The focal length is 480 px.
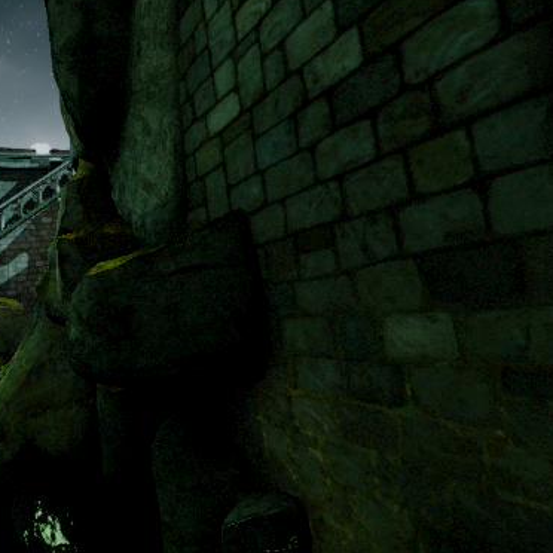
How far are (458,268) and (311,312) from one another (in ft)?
6.74

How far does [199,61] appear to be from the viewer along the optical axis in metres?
7.00

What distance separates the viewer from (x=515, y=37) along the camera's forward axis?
9.43 ft

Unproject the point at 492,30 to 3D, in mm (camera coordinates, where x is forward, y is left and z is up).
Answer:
(2994, -1483, 1683)

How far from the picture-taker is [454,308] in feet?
11.9

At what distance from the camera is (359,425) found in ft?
15.8

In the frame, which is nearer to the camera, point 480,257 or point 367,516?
point 480,257

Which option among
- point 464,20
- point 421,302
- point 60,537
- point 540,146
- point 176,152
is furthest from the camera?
point 60,537

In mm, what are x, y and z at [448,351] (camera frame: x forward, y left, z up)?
(3733, -1352, -580)

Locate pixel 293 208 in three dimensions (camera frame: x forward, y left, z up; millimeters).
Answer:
(5325, -201, 773)

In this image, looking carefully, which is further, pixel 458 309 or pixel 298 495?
pixel 298 495

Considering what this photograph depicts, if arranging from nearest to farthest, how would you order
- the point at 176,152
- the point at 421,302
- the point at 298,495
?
1. the point at 421,302
2. the point at 298,495
3. the point at 176,152

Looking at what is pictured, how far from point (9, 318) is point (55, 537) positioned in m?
12.8

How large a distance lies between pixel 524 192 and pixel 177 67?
21.3 ft

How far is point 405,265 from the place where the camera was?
399cm

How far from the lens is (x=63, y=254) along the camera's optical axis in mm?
11145

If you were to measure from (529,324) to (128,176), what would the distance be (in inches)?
310

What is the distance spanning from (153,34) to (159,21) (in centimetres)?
26

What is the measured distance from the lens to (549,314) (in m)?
2.99

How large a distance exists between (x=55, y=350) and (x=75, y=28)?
7.35m

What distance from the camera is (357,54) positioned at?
4.13 m

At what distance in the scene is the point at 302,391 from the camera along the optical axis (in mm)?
5616

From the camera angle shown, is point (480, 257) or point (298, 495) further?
point (298, 495)
